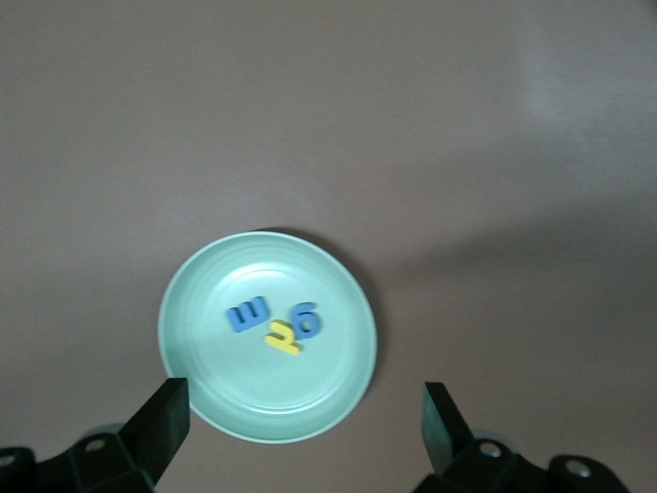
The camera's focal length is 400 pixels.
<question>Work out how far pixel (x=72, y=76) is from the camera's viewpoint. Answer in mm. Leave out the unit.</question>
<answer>372</answer>
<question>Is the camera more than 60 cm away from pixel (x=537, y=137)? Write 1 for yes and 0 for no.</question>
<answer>0</answer>
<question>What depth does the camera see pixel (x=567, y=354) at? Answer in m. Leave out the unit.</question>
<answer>0.355</answer>
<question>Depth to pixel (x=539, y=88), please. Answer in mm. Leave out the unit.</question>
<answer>328</answer>
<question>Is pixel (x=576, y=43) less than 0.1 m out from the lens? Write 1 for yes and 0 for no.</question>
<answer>0</answer>
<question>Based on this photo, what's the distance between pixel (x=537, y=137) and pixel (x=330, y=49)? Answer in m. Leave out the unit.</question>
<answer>0.192</answer>
